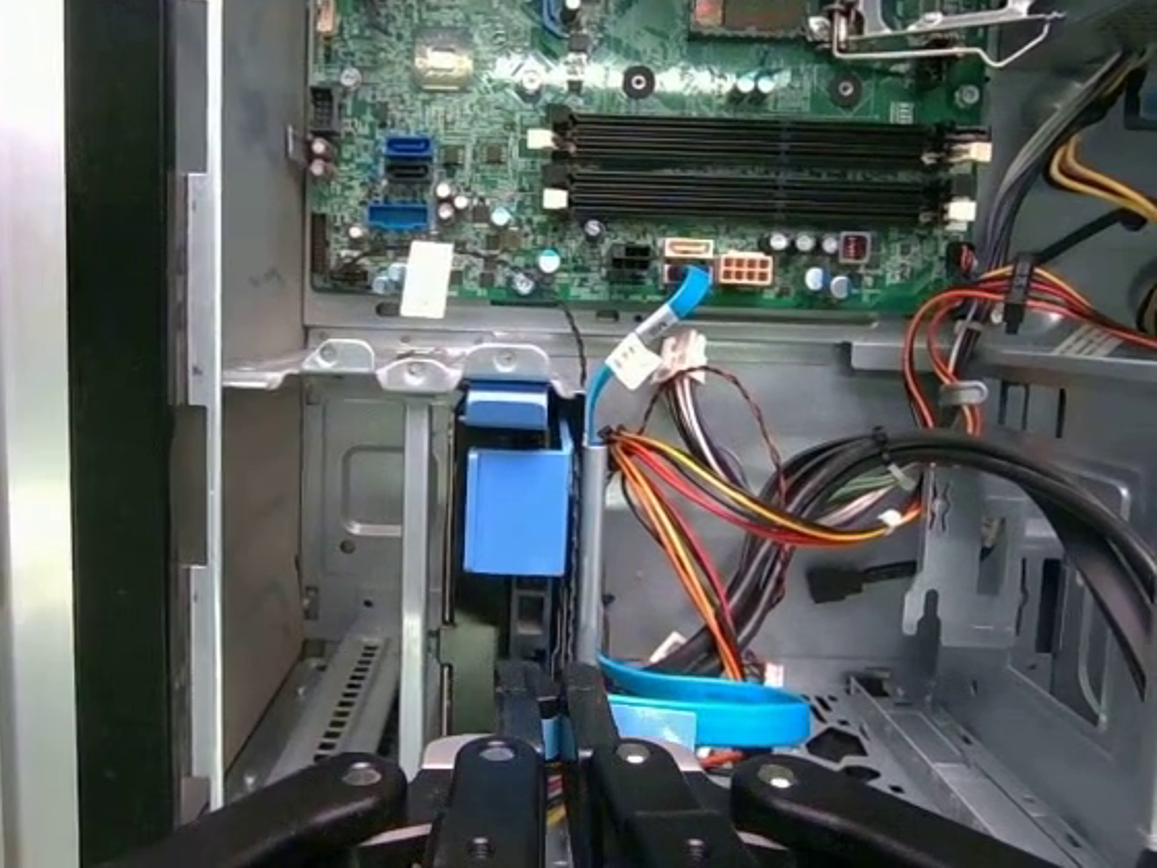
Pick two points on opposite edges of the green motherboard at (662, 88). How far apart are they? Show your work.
Real size ≈ 24.2 cm
Edges: (313, 80), (982, 97)
Size in the image = √((982 - 313)² + (97 - 80)²) = 669 px
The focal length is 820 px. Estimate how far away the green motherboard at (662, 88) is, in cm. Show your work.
Distance from the camera = focal length × real size / size in the image = 820 × 24.2 / 669 = 29.7 cm
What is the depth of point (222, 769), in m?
0.167
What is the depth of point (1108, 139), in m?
0.301
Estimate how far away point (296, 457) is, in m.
0.314
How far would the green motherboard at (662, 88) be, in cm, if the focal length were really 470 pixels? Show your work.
Distance from the camera = focal length × real size / size in the image = 470 × 24.2 / 669 = 17.0 cm
